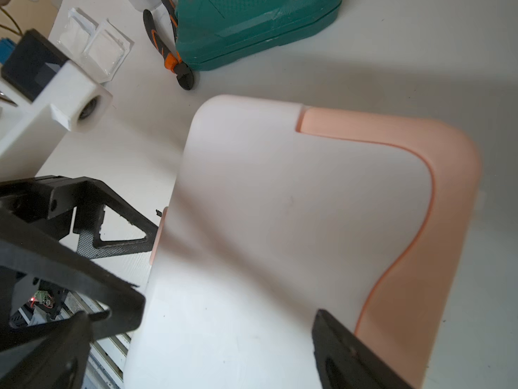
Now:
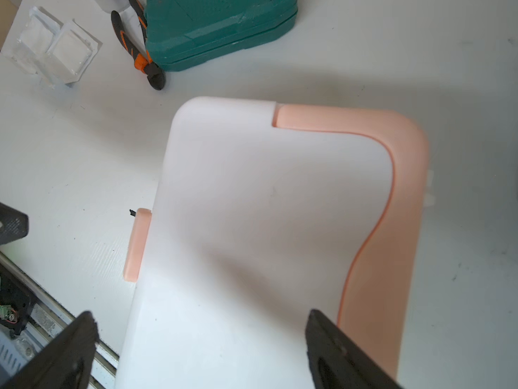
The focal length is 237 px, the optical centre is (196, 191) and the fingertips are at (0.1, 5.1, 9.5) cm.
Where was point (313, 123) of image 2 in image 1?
[342, 131]
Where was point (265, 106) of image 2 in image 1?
[289, 109]
